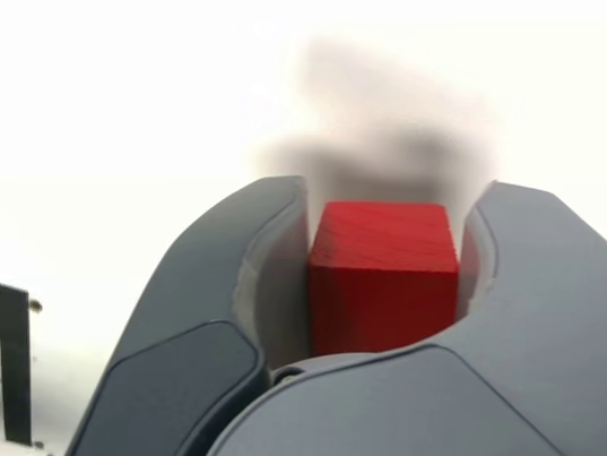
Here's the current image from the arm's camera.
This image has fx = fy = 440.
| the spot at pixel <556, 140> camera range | 19.8 cm |
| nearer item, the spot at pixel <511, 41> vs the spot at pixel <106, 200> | the spot at pixel <511, 41> |
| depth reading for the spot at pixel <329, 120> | 20.1 cm |
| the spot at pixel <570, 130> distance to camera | 19.5 cm |
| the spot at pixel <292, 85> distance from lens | 19.5 cm |
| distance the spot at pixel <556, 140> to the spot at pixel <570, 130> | 0.7 cm |
